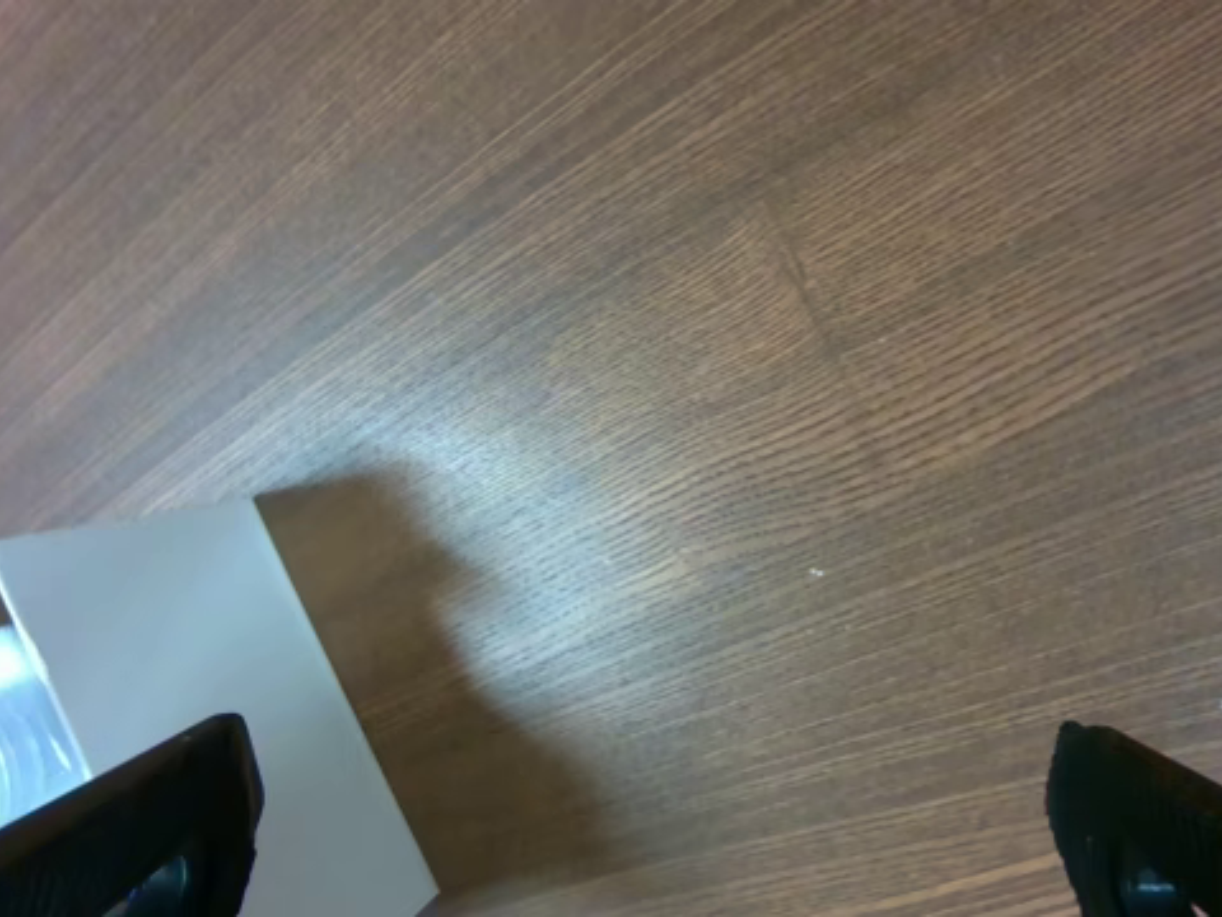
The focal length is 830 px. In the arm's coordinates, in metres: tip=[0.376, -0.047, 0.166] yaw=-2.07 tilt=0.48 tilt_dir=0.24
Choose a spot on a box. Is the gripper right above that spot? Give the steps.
Box: pixel (154, 607)
Going straight down, the gripper lands at: (863, 524)
Gap right in the image ≈ -0.241 m
Gap up in the image ≈ -0.037 m
Image right, in the arm's axes = (cos(yaw), sin(yaw)) = (cos(-2.07), sin(-2.07)) = (-0.479, -0.878)
Image up, in the arm's axes = (-sin(yaw), cos(yaw)) = (0.878, -0.479)
Move = gap right × image right + gap up × image up = -0.241 × (-0.479, -0.878) + (-0.037) × (0.878, -0.479) = (0.083, 0.229) m
New position = tip + move = (0.376, -0.047) + (0.083, 0.229) = (0.459, 0.182) m
Distance to move = √(0.083² + 0.229²) = 0.244 m
Lined up (within 0.02 m)? 0.244 ≥ 0.02, so no
